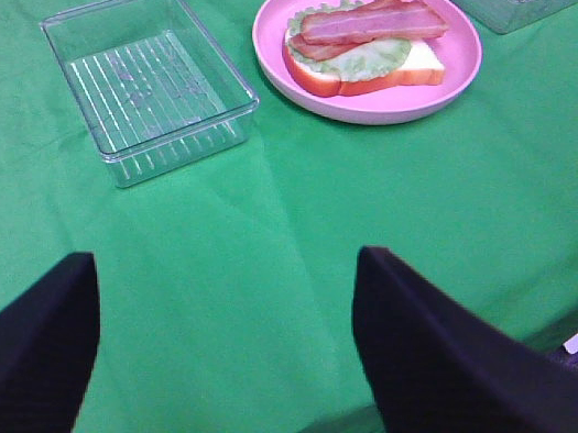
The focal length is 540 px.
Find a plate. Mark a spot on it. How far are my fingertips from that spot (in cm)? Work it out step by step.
Where the fingertips would meet: at (223, 287), depth: about 12.1 cm
Plate: at (459, 48), depth: about 51.8 cm
Forward = object depth - fingertip depth = 51.8 - 12.1 = 39.7 cm
Right of the fingertips: about 22.3 cm
Down from the fingertips: about -12.3 cm
Distance = sqrt(forward^2 + right^2 + down^2) = sqrt(39.7^2 + 22.3^2 + (-12.3)^2) = 47.2 cm
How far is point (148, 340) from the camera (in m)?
0.36
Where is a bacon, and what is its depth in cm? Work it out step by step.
Position in the image: (413, 20)
Opposite edges: (302, 25), (437, 14)
Size in pixels = sqrt((437 - 302)^2 + (25 - 14)^2) = 135 px
True size: about 13.0 cm
Distance = focal length * true size / size in pixels = 540 * 13.0 / 135 = 52.0 cm
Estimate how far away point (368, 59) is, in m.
0.49
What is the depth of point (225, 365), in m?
0.35
